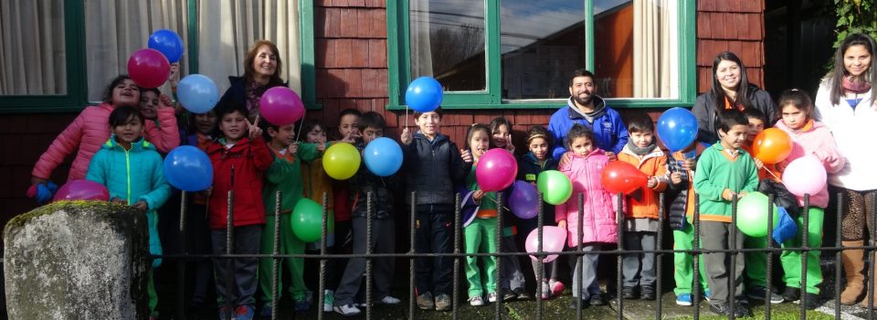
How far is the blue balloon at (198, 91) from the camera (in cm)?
477.0
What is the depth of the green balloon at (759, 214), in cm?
466.0
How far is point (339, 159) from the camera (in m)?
4.723
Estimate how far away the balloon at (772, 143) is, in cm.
500.8
